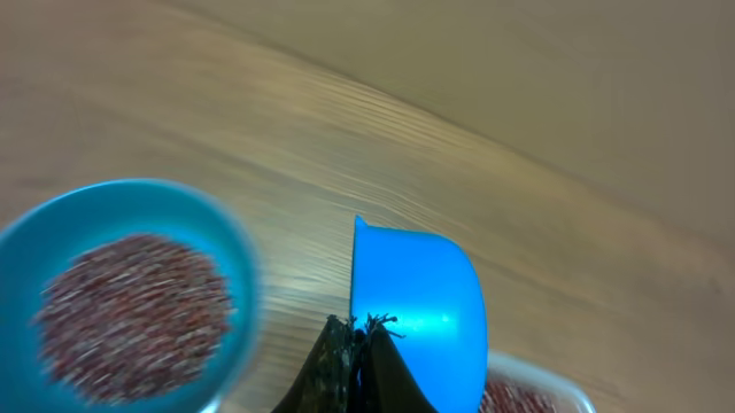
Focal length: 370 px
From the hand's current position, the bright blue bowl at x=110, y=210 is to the left.
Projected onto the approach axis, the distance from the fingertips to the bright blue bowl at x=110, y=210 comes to 17.1 cm.
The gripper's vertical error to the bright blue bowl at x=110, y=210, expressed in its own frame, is 4.5 cm down.
